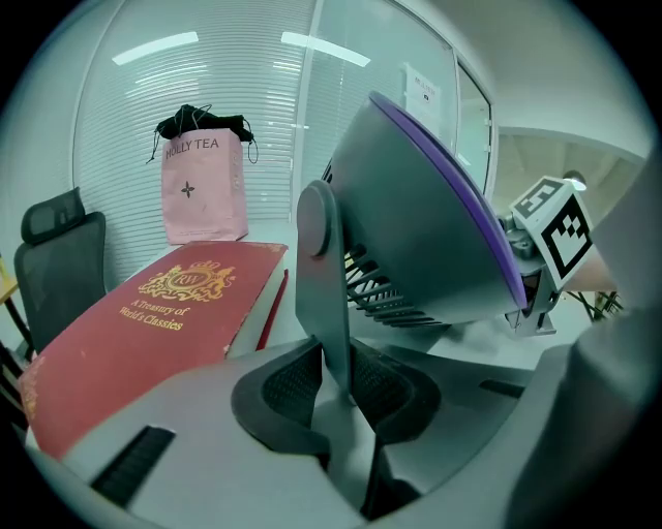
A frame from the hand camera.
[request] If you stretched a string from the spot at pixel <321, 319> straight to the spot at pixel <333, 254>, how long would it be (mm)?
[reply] Estimated: 45mm.
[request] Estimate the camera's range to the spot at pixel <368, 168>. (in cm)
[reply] That's 6.5cm.
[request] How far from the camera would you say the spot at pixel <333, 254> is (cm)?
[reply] Around 8.4cm.
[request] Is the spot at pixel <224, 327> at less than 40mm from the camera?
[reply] Nope
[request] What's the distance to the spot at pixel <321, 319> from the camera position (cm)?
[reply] Roughly 9.9cm.
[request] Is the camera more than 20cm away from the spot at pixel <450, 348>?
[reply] Nope
